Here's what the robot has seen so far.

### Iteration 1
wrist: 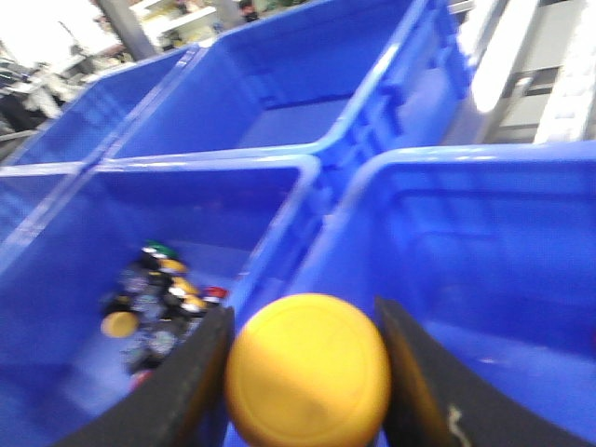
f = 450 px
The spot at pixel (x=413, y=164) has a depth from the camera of 31 cm.
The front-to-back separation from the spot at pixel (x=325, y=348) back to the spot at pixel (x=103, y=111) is 95 cm.
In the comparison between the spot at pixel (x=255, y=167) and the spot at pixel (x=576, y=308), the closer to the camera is the spot at pixel (x=576, y=308).
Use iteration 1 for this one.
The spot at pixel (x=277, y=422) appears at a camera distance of 9 cm.
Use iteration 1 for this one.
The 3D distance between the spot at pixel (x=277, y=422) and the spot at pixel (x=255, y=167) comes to 34 cm.

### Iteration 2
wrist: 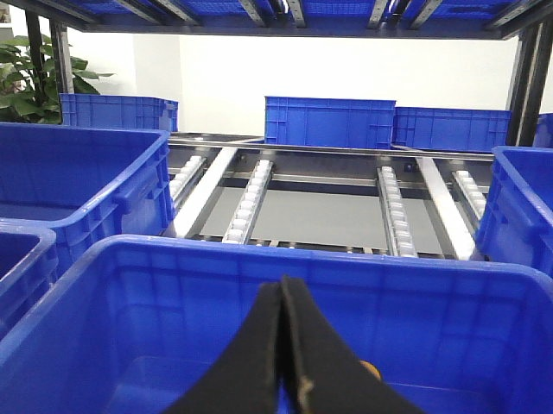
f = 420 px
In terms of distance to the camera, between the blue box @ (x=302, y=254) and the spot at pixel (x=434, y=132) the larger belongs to the spot at pixel (x=434, y=132).
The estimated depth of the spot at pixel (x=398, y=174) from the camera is 99 cm.
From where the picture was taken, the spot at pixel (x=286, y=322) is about 9 cm away.
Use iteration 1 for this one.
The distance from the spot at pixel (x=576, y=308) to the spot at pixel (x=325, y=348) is 32 cm.
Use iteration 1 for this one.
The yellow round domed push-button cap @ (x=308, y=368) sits 9 cm from the camera.
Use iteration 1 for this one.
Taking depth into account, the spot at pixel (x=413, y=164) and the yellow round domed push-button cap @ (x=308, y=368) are 24 cm apart.
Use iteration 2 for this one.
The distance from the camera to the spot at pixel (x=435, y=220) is 76 cm.
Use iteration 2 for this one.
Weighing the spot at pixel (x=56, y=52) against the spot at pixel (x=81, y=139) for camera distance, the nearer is the spot at pixel (x=81, y=139).
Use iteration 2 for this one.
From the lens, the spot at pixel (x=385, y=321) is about 42 cm away.
